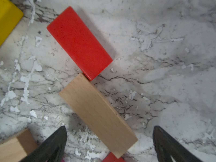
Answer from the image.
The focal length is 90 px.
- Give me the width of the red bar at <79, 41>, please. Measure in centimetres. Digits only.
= 2.9
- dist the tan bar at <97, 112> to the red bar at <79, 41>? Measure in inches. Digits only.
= 2.5
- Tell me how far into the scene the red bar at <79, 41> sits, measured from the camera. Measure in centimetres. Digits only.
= 8.4
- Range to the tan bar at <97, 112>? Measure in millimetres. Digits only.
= 89
